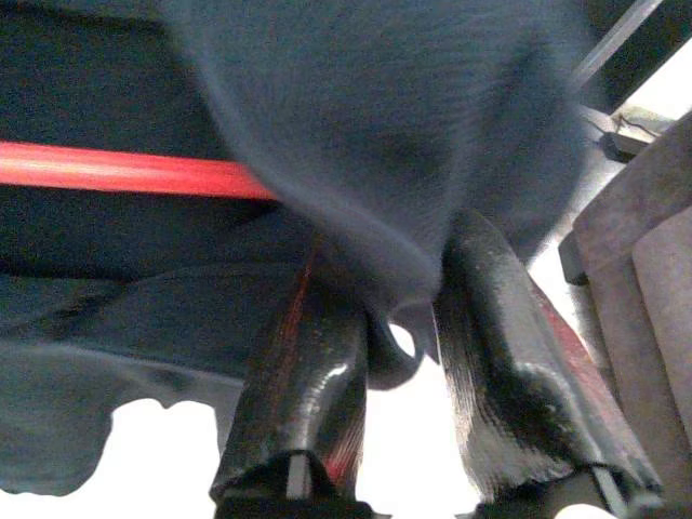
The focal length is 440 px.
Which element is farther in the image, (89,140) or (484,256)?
(89,140)

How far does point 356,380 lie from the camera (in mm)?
59

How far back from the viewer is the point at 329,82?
0.199 feet

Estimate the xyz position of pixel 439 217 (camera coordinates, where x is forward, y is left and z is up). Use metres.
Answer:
(0.070, -0.015, 0.006)

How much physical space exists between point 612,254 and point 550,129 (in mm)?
1070

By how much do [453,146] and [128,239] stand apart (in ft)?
0.29

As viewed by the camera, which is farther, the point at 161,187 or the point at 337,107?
the point at 161,187

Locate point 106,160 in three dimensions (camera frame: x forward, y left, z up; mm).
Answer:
(98, 54, 21)

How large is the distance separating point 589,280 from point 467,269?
3.696 ft

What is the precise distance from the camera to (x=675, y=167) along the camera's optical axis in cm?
89.2

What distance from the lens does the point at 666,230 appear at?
87.1cm

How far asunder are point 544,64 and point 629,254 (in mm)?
1047

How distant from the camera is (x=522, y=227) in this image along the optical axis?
0.10 meters

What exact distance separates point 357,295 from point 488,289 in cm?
1.9

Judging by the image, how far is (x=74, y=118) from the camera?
0.327 feet

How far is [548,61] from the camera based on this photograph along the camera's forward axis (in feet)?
0.23

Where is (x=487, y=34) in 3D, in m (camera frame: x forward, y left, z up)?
(0.062, -0.020, 0.031)

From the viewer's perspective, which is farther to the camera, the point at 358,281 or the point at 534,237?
the point at 534,237

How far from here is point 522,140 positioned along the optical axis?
0.08 metres

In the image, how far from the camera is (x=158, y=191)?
0.10 metres

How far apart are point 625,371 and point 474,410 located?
1030 millimetres
